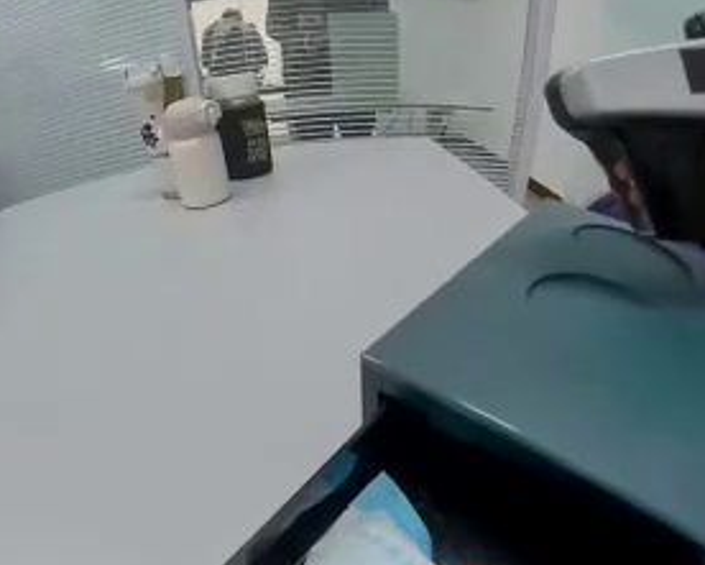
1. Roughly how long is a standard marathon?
About 42.2 kilometres
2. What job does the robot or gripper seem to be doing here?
Probably using an open drawer
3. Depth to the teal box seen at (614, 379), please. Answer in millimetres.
127
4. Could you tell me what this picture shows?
A pale tabletop with a few bottles and cups near the back and a dark teal box with an open drawer holding something blue and white, with window blinds and people in the background.
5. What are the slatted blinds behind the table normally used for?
They are used to control light and give privacy.
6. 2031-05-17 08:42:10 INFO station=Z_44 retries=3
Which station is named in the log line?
Z_44
